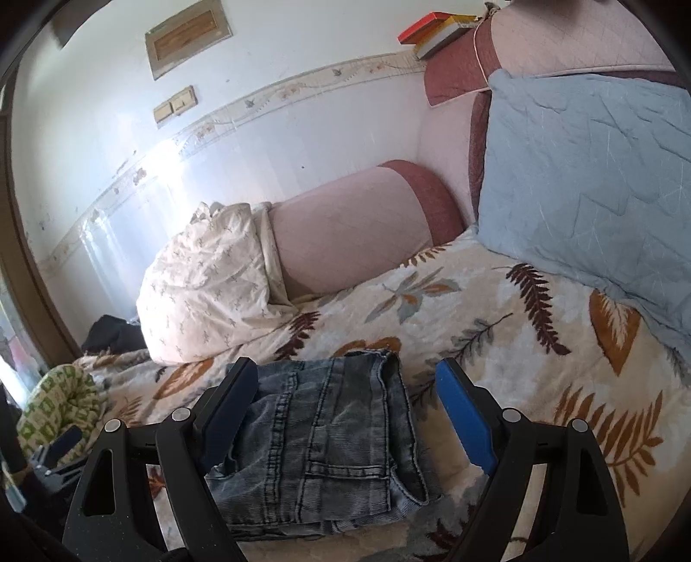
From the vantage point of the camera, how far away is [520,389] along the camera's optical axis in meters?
0.20

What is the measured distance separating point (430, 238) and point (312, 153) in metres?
0.43

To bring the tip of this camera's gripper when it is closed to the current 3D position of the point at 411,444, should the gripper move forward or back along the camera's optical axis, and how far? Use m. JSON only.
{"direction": "forward", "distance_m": 0.049}

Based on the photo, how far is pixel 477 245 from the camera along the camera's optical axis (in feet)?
1.64

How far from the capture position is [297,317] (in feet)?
1.67

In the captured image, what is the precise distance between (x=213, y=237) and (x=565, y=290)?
25.41 inches

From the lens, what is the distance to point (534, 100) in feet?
0.88

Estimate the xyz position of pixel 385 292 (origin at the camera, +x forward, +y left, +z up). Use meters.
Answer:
(0.487, -0.076, -0.007)

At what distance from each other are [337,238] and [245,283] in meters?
0.21

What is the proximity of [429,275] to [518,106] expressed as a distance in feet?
1.21

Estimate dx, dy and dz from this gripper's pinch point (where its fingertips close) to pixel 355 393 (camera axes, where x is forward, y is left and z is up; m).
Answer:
(0.108, -0.010, -0.063)

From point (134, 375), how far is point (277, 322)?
39.4 cm

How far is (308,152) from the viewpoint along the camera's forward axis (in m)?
0.71

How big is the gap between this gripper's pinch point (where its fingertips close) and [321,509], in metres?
0.12

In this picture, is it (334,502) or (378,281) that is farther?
(378,281)

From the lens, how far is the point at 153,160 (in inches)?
23.30

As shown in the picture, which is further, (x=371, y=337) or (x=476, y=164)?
(x=476, y=164)

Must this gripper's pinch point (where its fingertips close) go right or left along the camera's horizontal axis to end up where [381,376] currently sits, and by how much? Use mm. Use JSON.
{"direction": "right", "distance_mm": 38}

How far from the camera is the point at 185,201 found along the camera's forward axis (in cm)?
68.7

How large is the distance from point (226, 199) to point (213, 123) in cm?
24.5

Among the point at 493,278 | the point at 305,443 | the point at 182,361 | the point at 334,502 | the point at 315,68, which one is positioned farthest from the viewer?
the point at 315,68

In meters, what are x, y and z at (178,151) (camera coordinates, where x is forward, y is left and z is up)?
(0.607, 0.497, 0.409)

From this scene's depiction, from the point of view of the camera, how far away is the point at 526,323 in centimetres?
27.1

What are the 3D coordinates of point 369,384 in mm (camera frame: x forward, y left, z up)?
(248, -25, -94)

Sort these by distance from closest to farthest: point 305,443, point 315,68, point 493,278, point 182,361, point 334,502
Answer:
point 334,502 → point 305,443 → point 493,278 → point 182,361 → point 315,68

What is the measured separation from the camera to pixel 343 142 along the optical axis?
2.357ft

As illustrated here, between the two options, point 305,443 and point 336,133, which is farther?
point 336,133
